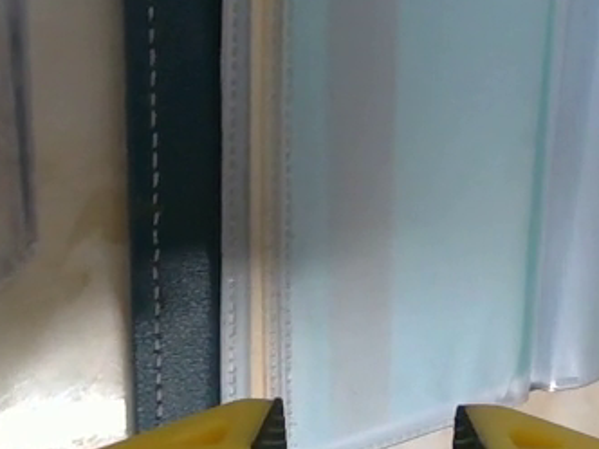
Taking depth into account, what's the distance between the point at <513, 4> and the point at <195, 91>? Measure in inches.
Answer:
2.3 in or so.
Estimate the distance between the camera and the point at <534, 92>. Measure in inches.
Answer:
About 5.1 in.
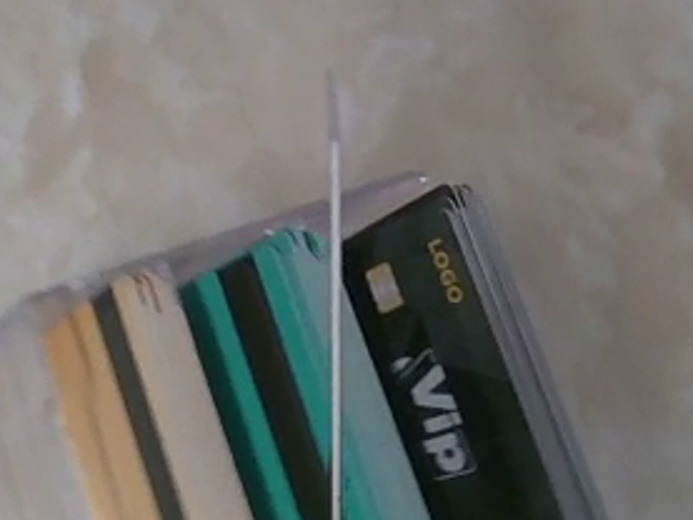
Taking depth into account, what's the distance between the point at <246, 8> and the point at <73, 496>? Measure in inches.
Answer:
6.1 in or so.
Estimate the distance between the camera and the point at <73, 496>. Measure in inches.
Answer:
About 10.0 in.
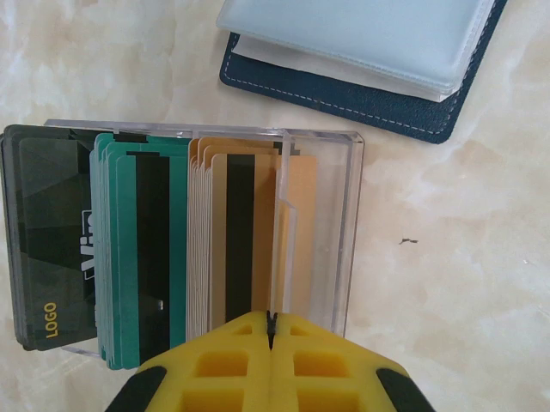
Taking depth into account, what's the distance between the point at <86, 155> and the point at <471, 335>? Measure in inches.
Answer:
6.7 in or so.
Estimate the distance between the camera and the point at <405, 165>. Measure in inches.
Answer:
About 5.5 in.
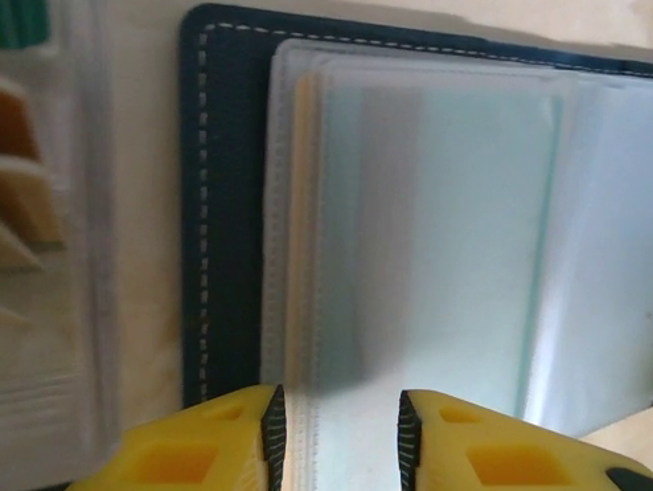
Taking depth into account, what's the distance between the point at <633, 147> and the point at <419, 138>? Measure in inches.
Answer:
2.5 in or so.
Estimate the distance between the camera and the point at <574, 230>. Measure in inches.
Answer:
About 4.7 in.
